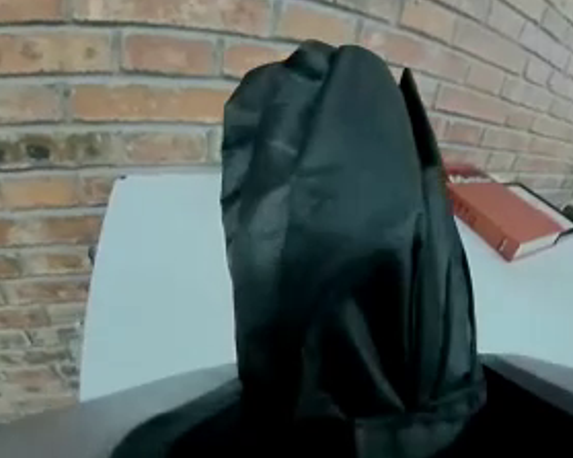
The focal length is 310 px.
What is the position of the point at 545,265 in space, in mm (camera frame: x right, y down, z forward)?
(382, 63, 358)

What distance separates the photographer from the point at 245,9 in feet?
1.108

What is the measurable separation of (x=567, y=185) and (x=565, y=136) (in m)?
0.306

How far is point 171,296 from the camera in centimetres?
27.9

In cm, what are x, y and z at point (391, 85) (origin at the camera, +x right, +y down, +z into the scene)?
(3.4, -5.0, 9.5)

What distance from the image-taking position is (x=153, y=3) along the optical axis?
1.015 ft

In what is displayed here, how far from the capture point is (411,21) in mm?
388

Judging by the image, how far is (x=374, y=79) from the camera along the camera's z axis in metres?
0.096

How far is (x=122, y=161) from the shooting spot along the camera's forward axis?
1.352 ft

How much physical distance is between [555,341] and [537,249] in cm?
18.5

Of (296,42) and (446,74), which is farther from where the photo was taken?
(446,74)

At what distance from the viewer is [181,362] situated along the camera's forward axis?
9.09 inches

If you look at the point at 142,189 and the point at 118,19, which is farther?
the point at 142,189

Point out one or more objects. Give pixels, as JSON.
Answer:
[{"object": "folded umbrella", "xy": [331, 265]}]

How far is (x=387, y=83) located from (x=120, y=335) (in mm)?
258

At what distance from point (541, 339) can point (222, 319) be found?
1.069 ft

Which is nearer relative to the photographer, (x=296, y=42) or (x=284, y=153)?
(x=284, y=153)

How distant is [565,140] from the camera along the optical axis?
0.682m
